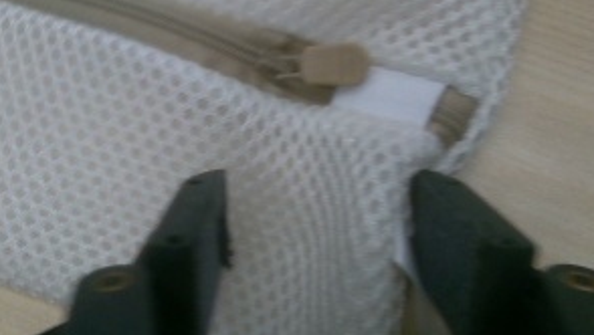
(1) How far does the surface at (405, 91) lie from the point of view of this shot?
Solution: Approx. 3.8 in.
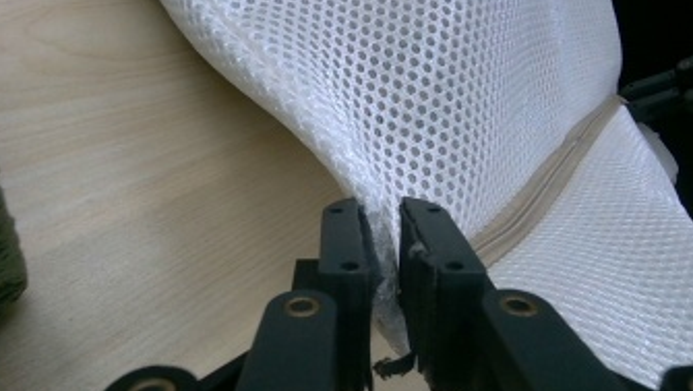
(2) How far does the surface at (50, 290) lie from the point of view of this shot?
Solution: Approx. 5.2 in.
